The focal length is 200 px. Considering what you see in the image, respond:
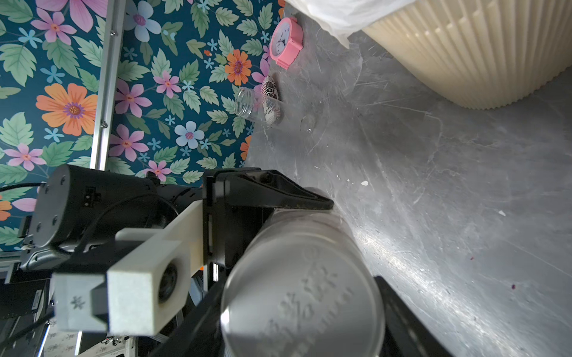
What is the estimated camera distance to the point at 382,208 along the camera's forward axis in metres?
0.335

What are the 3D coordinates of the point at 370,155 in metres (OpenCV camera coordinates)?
(0.136, -0.031, 0.361)

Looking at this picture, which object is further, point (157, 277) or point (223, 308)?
point (157, 277)

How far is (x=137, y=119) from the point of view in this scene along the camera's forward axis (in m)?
0.585

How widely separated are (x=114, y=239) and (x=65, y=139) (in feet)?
2.061

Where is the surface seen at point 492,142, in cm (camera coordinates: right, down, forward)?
(23.8, -3.5, 24.1)

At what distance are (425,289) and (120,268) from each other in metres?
0.338

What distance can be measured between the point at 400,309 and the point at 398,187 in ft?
0.913

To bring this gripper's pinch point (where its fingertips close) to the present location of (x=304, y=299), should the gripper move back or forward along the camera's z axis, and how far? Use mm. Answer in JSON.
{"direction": "back", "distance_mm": 22}

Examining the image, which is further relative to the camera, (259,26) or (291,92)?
(259,26)

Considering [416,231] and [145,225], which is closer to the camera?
[145,225]

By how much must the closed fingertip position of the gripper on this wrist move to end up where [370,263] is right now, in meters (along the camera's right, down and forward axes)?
(0.128, 0.092, 0.246)

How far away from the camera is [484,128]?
0.248 metres

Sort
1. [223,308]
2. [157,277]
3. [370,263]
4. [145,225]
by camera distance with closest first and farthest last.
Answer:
1. [223,308]
2. [157,277]
3. [145,225]
4. [370,263]

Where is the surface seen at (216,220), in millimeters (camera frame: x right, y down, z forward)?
(-64, 35, 162)

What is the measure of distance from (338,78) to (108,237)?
0.441 m

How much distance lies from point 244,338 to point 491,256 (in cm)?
29.5

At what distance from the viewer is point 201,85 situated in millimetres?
642

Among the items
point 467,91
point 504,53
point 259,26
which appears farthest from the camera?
point 259,26

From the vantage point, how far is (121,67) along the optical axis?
53.0 cm

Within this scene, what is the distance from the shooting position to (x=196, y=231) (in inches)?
6.35

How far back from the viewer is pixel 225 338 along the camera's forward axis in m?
0.073

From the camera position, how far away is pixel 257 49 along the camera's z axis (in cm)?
69.4

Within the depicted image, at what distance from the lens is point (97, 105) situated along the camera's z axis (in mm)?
498

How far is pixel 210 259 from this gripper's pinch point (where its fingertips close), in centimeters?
10.1

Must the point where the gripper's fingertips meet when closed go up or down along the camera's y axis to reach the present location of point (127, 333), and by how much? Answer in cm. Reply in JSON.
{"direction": "down", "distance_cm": 1.9}

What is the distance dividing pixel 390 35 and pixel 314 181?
0.336 m
